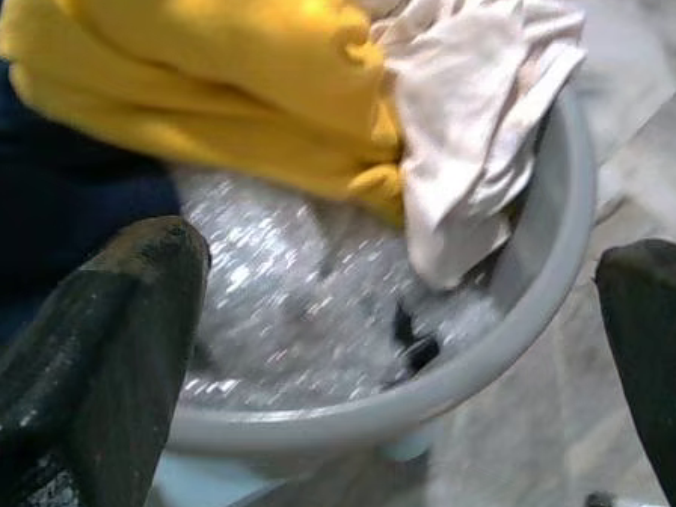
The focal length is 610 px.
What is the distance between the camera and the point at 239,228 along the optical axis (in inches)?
9.39

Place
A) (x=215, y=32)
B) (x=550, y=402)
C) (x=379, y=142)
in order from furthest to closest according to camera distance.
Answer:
(x=550, y=402), (x=379, y=142), (x=215, y=32)

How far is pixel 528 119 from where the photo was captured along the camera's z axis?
31.0cm

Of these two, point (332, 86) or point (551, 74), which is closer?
point (332, 86)

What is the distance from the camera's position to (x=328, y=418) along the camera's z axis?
0.219m

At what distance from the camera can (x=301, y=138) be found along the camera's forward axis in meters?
0.263

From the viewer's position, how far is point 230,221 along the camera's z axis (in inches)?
9.45

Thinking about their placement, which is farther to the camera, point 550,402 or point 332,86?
point 550,402

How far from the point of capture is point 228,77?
239 mm

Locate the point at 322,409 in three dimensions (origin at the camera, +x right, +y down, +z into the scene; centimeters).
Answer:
(-0.6, 5.6, 22.2)

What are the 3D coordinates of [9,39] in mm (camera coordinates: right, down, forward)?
(-118, -77, 226)

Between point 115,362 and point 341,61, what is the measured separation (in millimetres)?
205

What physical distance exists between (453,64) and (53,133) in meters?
0.187

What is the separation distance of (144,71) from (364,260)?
4.77 inches

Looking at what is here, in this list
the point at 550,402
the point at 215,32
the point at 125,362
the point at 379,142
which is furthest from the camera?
the point at 550,402

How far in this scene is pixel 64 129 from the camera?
23.9 centimetres

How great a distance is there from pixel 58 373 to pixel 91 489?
1.3cm

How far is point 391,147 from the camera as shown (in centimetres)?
29.4

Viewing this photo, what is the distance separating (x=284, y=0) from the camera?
0.778ft

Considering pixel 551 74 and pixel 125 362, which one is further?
pixel 551 74

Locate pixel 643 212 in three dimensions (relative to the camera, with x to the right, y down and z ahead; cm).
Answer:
(56.3, -7.6, 110.4)

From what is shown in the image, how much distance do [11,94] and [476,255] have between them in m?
0.222

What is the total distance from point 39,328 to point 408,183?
24.3 centimetres
